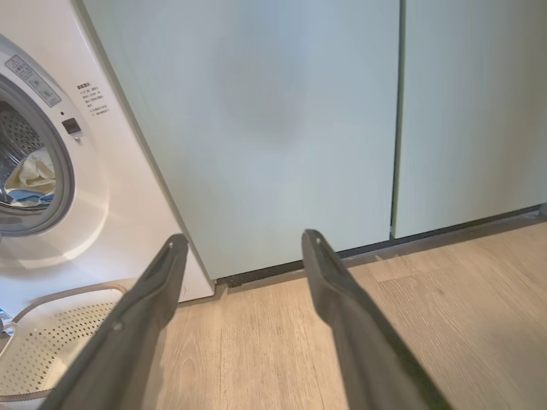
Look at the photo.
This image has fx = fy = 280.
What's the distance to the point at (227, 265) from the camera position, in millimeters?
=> 601 millimeters
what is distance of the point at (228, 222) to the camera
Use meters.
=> 0.537 meters
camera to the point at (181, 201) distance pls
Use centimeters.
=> 49.4 centimeters
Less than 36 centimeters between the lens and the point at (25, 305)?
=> no
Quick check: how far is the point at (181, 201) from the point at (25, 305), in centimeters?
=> 50.1 centimeters
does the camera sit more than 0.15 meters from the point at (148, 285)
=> no
